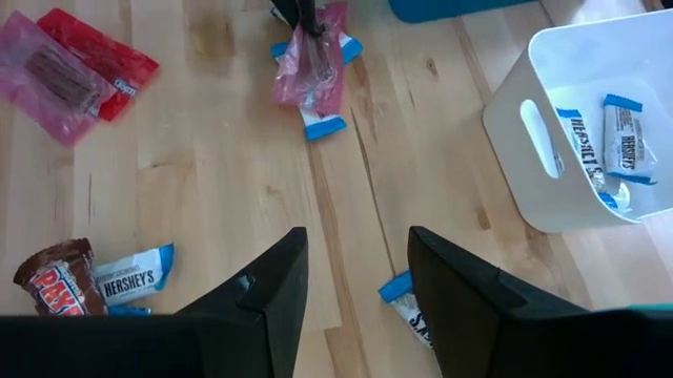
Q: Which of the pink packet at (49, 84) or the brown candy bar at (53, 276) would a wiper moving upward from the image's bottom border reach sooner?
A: the brown candy bar
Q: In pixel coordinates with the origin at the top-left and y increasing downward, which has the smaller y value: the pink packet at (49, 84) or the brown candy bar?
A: the pink packet
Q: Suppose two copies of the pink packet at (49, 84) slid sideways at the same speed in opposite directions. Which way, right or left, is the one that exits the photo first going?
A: left
